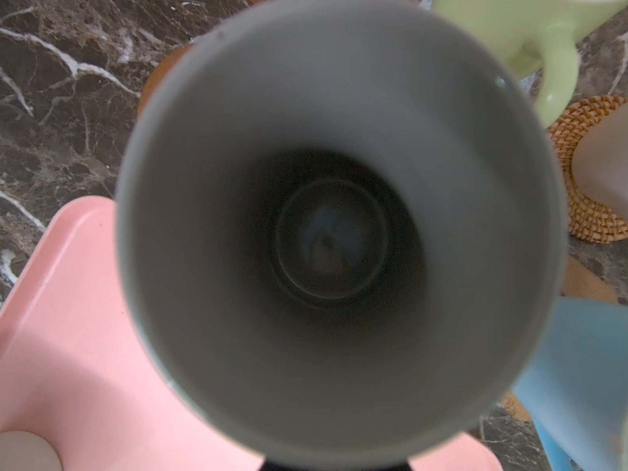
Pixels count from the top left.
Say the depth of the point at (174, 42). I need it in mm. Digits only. 212
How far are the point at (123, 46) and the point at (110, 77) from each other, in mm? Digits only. 25
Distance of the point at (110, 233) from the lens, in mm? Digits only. 214
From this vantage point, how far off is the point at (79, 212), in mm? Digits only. 208
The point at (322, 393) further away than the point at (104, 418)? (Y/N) N.
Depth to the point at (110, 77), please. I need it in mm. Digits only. 215
